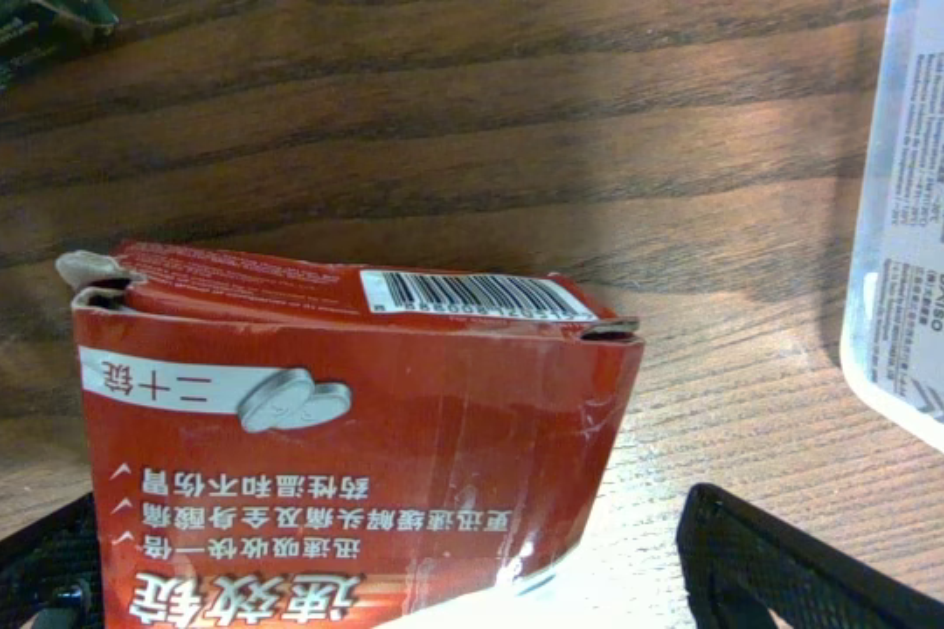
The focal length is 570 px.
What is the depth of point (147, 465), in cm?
6.4
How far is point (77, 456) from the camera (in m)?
0.107
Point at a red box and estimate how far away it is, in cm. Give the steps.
Pixel: (355, 416)
Opposite edges: (88, 435), (614, 435)
Span in the image = 614 - 88 = 526 px
True span ~ 6.4 cm
Distance = focal length * true span / span in the image = 570 * 6.4 / 526 = 6.9 cm
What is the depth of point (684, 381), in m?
0.113
